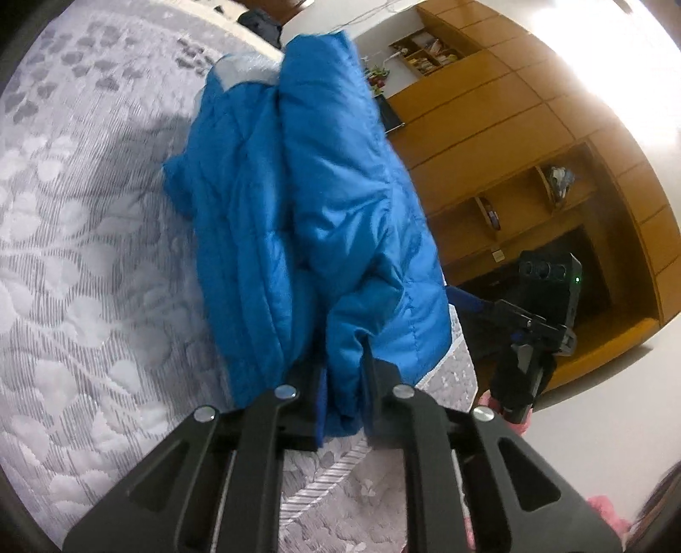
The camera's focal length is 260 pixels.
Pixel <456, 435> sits 6.3 centimetres from the camera.
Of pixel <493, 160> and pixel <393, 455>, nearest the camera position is pixel <393, 455>.
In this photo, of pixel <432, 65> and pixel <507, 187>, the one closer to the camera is pixel <507, 187>.
